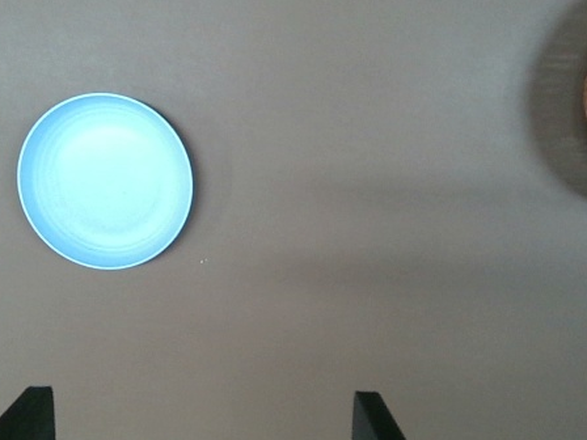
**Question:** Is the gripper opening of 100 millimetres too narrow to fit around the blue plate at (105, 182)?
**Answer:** Yes.

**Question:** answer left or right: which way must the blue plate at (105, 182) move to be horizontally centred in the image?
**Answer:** Right.

